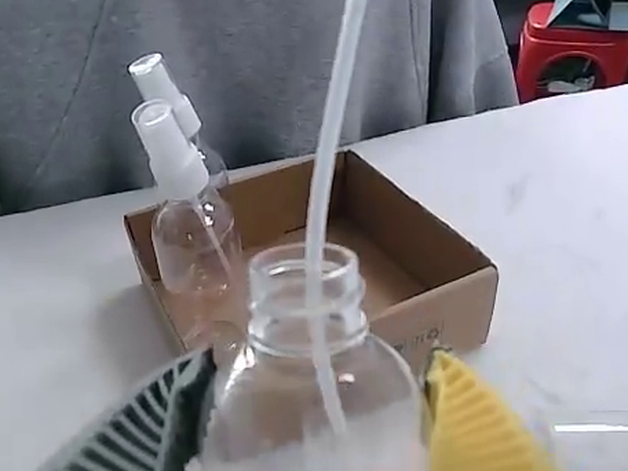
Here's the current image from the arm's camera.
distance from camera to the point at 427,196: 535 mm.
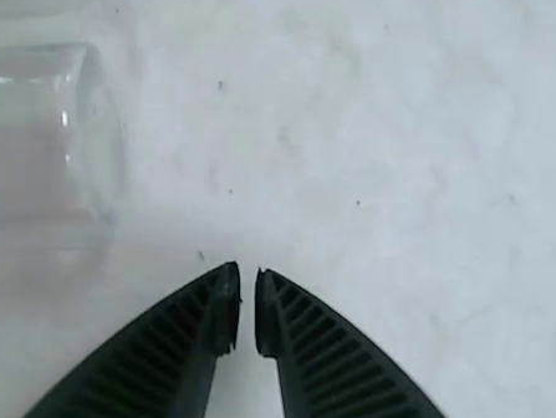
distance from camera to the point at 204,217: 149 mm.
